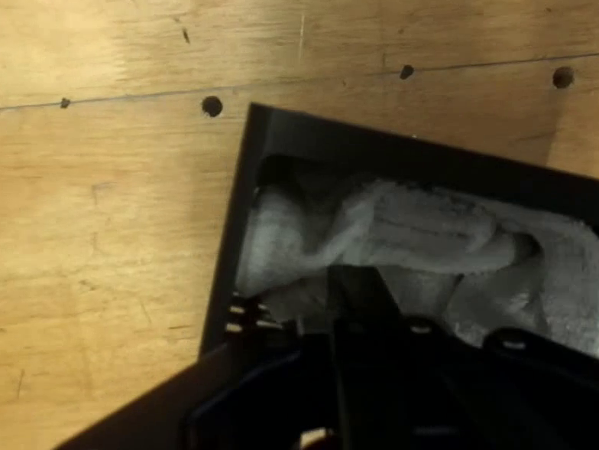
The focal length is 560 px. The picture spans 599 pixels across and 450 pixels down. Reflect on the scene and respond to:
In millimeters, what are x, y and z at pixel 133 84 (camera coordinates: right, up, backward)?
(-78, 66, -256)

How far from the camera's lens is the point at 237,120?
262mm

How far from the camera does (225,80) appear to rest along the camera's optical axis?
258 mm

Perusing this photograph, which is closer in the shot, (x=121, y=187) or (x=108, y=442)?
(x=108, y=442)

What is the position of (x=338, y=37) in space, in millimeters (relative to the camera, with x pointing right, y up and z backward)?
(17, 85, -256)

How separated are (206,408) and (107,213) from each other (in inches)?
7.57

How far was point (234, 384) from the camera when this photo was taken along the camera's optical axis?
104 mm

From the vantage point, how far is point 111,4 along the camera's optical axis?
0.248 metres

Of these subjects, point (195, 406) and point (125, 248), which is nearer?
point (195, 406)

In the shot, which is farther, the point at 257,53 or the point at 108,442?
the point at 257,53

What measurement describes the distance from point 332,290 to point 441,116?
0.140 m

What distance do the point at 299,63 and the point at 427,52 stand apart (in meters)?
0.058

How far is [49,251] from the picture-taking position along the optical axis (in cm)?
27.1

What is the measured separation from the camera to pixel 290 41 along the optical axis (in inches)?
10.06

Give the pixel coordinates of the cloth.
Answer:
(426, 226)

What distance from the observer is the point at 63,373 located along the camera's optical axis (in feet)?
0.936

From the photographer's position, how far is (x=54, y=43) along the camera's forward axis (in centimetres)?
25.1

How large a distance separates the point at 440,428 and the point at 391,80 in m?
0.191
